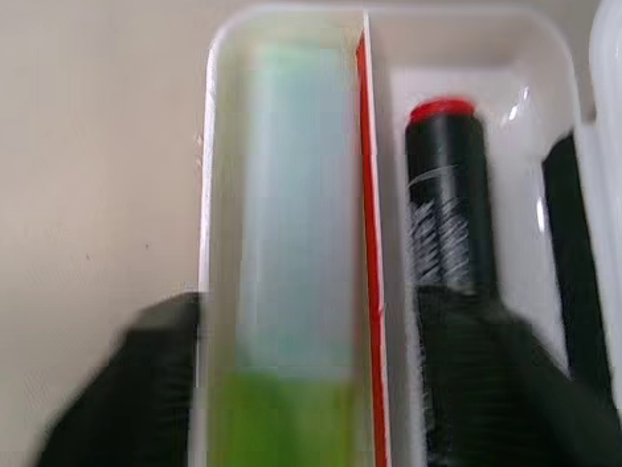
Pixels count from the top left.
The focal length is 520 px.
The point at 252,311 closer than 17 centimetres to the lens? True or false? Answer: true
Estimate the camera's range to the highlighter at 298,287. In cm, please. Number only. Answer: 11
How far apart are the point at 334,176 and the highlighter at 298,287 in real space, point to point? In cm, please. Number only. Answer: 3
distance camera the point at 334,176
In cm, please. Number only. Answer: 12
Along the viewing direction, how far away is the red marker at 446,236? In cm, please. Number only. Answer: 12
